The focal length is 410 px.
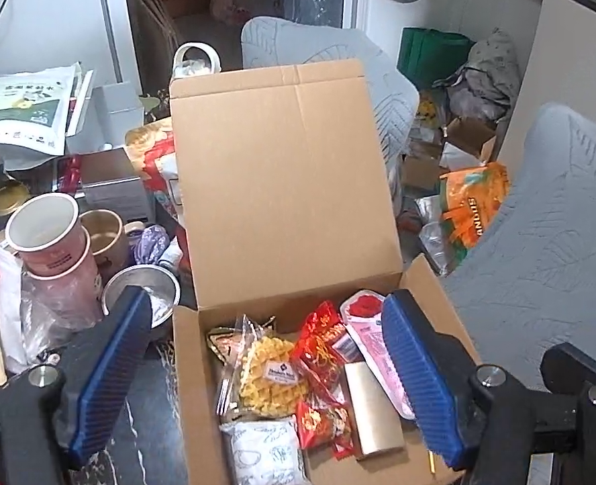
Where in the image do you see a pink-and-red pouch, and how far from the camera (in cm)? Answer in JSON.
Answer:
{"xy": [369, 335], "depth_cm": 42.6}

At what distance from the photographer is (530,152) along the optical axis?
58.0 centimetres

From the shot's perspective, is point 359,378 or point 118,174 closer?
point 359,378

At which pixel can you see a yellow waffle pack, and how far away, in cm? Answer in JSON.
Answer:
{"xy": [268, 369], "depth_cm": 39.5}

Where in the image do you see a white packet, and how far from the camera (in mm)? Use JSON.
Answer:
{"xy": [268, 459], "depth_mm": 350}

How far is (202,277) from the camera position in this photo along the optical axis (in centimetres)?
41.2

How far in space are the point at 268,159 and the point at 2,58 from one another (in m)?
0.702

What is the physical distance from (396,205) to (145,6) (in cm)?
119.2

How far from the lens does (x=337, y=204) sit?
439mm

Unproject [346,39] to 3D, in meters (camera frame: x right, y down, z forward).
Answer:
(0.091, -0.351, 0.657)

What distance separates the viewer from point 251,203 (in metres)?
0.422

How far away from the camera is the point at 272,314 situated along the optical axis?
0.450 meters

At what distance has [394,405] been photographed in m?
0.379

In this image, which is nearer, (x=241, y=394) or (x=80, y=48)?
(x=241, y=394)

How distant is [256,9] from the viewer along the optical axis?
2734 millimetres

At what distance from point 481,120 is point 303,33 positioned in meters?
1.340

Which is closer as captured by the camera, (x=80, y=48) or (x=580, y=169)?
(x=580, y=169)

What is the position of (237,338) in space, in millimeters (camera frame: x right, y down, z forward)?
(-60, 100, 417)

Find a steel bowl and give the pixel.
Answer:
(144, 291)

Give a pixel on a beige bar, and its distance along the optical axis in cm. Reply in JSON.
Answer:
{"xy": [372, 409], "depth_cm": 38.4}

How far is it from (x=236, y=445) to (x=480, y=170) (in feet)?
4.507

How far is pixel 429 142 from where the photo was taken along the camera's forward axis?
1.647 metres

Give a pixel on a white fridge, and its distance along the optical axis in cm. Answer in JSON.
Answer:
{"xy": [17, 12], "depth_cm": 59.8}
